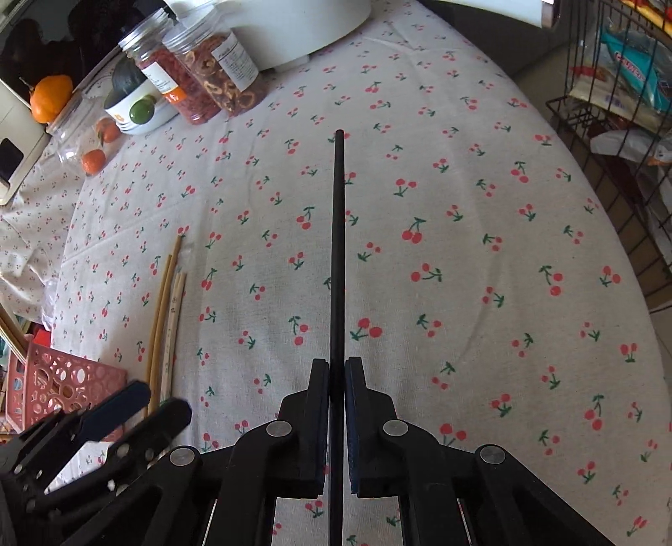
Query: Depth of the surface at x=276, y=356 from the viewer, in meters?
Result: Approx. 0.179 m
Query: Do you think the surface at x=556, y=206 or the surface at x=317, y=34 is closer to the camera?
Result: The surface at x=556, y=206
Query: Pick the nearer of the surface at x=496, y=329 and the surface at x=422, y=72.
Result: The surface at x=496, y=329
